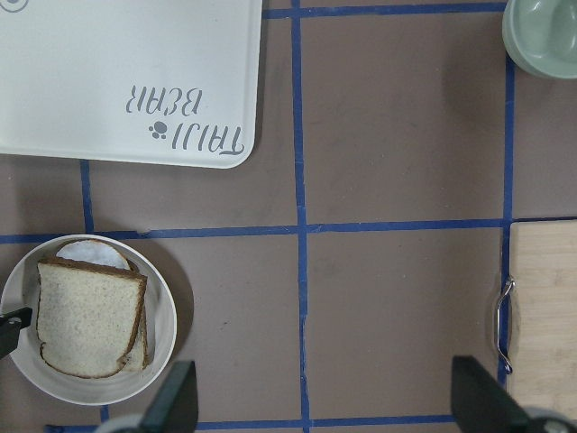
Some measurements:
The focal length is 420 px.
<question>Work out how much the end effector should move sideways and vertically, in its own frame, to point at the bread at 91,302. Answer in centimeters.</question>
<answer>23 centimeters to the left, 7 centimeters down</answer>
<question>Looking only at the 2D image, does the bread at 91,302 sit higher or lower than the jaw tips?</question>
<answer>higher</answer>
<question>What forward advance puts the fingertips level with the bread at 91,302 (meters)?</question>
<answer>0.29 meters</answer>
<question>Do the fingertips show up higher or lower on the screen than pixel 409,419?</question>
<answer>higher</answer>
